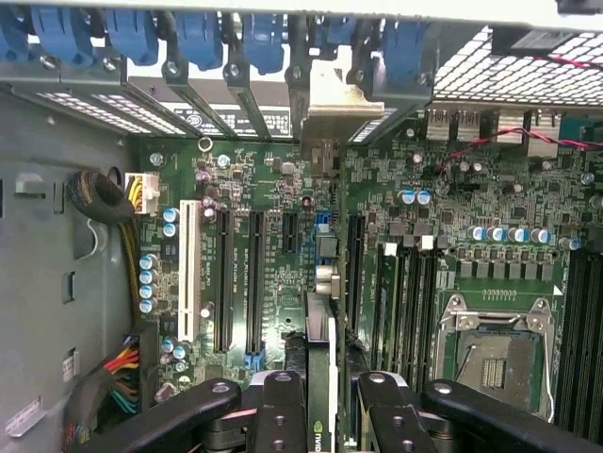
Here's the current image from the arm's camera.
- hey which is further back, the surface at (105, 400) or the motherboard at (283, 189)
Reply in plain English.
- The motherboard at (283, 189) is deeper.
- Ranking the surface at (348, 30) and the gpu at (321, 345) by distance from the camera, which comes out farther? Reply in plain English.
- I'd go with the gpu at (321, 345).
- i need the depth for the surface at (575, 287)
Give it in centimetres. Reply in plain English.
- It's roughly 23.4 centimeters from the lens.
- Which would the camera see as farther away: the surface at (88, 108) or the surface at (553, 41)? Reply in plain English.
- I'd go with the surface at (88, 108).
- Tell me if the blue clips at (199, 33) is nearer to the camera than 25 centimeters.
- yes
